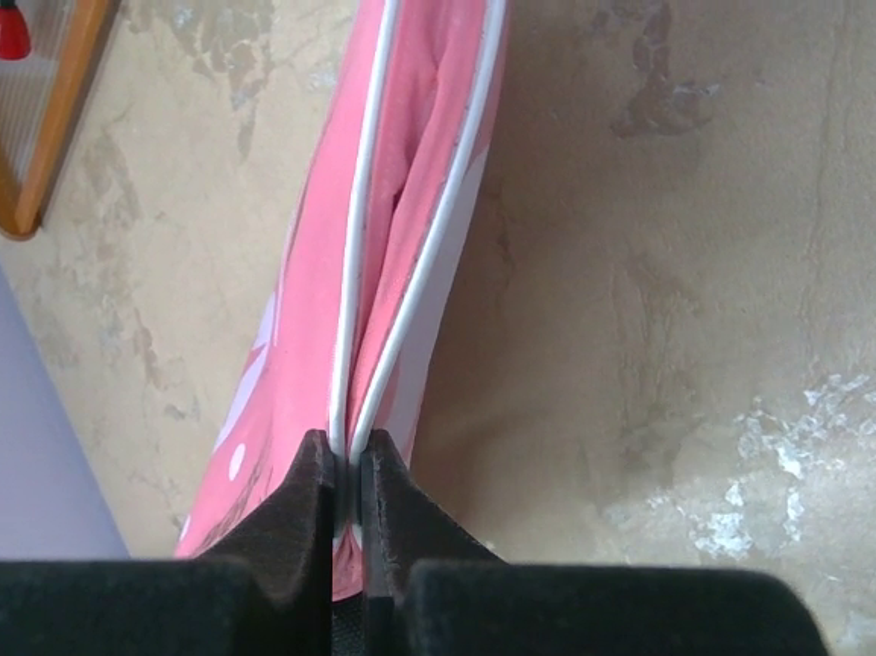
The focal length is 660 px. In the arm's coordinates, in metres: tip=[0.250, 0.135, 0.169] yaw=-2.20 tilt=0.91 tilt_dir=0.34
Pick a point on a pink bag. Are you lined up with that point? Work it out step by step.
Pink bag: pixel (431, 113)
Spot straight below the gripper: (660, 294)
Gap right in the picture ≈ -0.001 m
Gap up in the picture ≈ 0.069 m
Picture right, in the arm's axes = (cos(yaw), sin(yaw)) = (cos(-2.20), sin(-2.20)) = (-0.589, -0.808)
Picture up, in the arm's axes = (-sin(yaw), cos(yaw)) = (0.808, -0.589)
Move = gap right × picture right + gap up × picture up = -0.001 × (-0.589, -0.808) + 0.069 × (0.808, -0.589) = (0.056, -0.040) m
New position = tip + move = (0.250, 0.135) + (0.056, -0.040) = (0.306, 0.095) m
Distance to move = √(0.056² + (-0.040)²) = 0.069 m
Lined up (within 0.02 m)? 0.069 ≥ 0.02, so no
